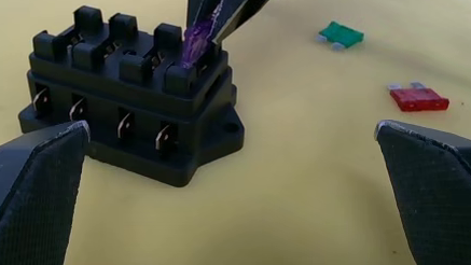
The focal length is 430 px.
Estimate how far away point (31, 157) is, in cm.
7.3
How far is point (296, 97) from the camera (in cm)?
17.5
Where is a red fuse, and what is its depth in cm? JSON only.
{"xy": [416, 97], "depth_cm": 16.9}
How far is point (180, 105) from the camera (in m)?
0.128
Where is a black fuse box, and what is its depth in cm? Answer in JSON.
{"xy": [163, 119], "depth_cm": 13.2}
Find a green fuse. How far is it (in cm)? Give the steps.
Pixel: (342, 37)
Edges: (322, 30), (354, 44)
Span in pixels = √((354 − 322)² + (44 − 30)²) = 35 px
Physical span ≈ 1.8 cm
Depth = focal length × physical span ÷ span in pixels = 430 × 1.8 ÷ 35 = 22.1 cm
